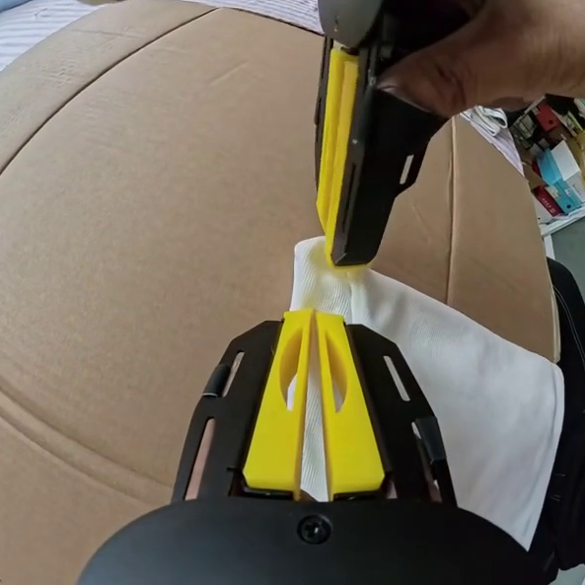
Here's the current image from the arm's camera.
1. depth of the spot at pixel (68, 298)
240 mm.
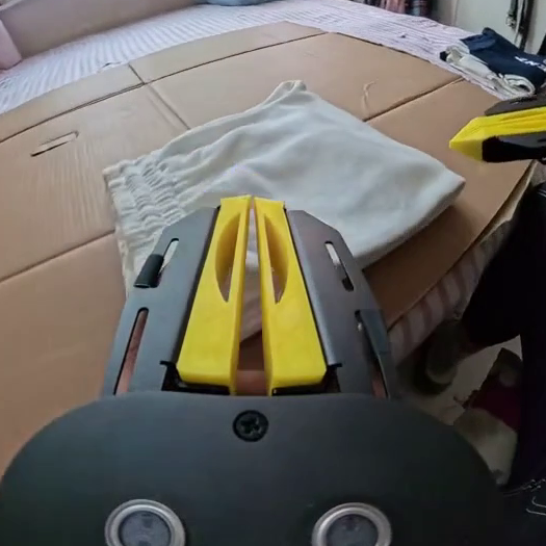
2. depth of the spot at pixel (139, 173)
377 mm.
